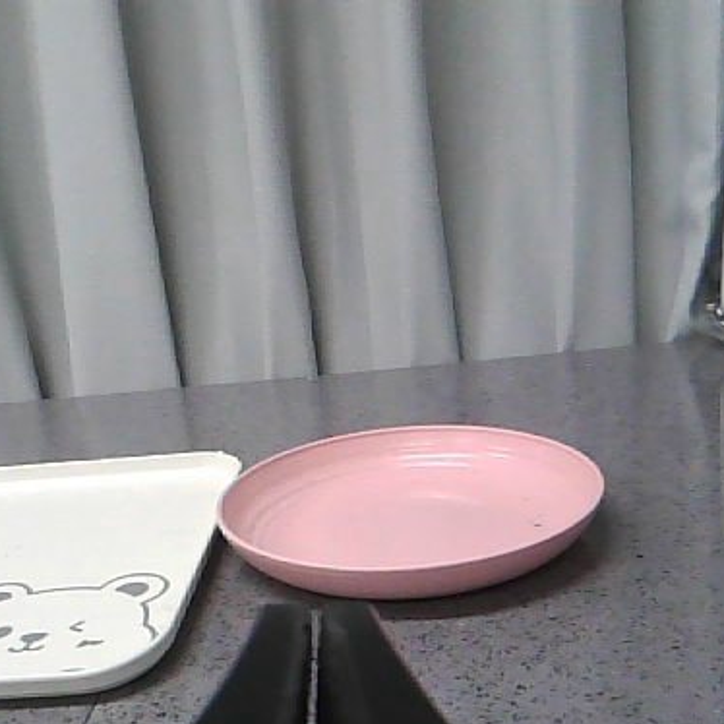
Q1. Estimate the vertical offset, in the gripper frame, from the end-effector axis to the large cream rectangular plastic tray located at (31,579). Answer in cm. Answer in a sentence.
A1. You'd move 17.5 centimeters down.

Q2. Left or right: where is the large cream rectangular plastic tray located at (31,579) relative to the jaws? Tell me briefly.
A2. Easy: left.

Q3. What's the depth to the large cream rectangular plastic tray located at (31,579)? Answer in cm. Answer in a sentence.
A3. That's 49.3 centimeters.

